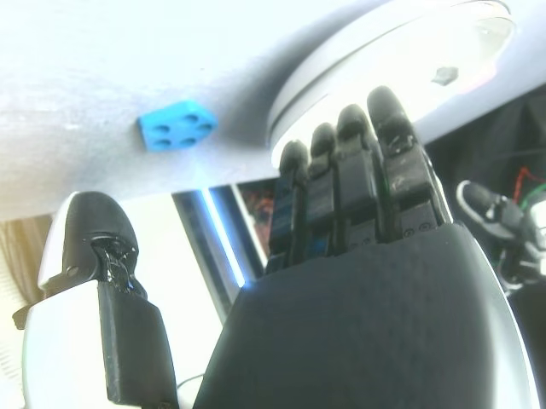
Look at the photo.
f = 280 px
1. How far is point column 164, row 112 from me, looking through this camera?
172 mm
